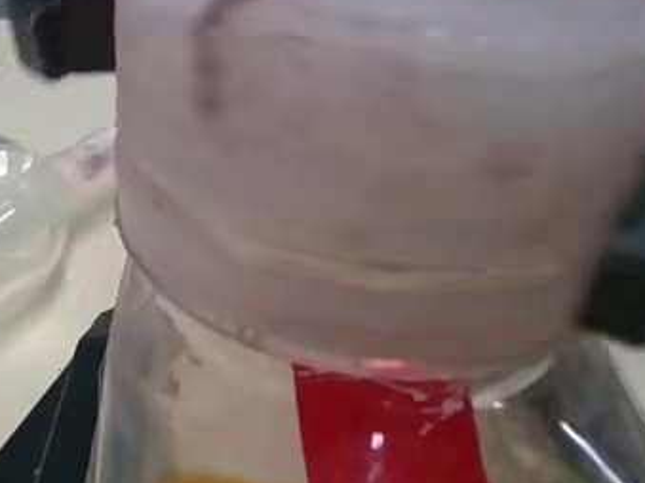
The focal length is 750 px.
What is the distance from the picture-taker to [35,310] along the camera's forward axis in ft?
0.918

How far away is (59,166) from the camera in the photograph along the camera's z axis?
0.911 feet

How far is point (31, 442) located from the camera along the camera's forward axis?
6.4 centimetres

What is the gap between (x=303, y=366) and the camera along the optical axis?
0.059 meters

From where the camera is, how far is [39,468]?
62mm

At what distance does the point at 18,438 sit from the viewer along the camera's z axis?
0.065 m

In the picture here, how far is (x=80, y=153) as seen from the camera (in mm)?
290

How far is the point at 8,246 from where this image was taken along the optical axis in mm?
256
